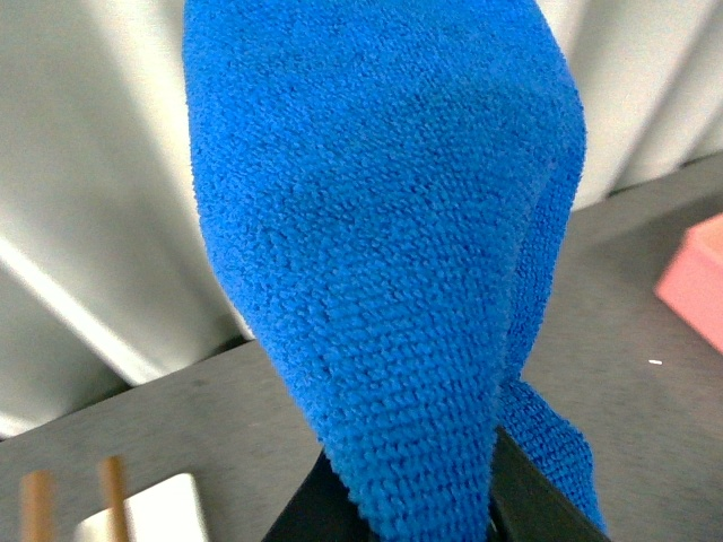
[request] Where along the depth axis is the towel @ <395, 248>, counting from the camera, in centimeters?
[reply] approx. 7.2 centimeters
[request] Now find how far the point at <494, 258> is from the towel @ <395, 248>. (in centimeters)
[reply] approx. 1.7 centimeters
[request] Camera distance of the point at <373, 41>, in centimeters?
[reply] approx. 9.7 centimeters
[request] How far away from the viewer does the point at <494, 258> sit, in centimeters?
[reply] approx. 7.4 centimeters
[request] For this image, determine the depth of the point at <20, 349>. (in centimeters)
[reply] approx. 43.0 centimeters
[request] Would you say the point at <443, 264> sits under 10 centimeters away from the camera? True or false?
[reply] true
